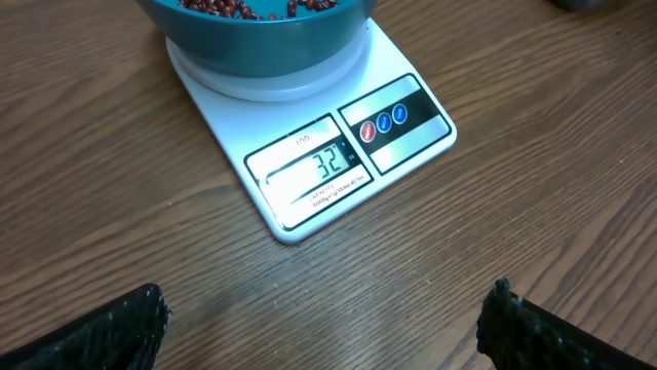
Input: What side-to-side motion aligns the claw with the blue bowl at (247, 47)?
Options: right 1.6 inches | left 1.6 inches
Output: left 1.6 inches
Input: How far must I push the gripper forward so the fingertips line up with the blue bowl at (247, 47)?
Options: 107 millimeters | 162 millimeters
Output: 107 millimeters
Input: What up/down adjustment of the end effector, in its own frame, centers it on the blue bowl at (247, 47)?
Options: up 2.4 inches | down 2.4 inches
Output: up 2.4 inches
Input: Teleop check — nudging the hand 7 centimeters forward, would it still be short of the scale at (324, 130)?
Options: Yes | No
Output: Yes
